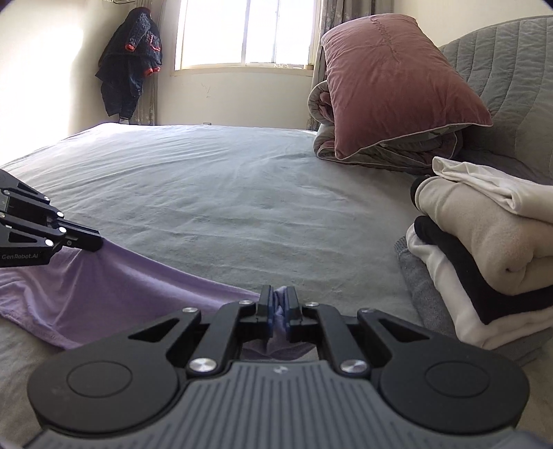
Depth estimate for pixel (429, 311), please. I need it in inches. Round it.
About 8 inches.

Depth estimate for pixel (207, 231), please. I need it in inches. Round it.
About 13 inches.

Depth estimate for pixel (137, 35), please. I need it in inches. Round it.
About 63 inches.

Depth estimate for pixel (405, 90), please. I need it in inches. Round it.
About 18 inches.

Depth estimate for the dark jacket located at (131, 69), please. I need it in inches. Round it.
About 68 inches.

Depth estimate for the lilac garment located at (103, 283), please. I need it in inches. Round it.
About 6 inches.

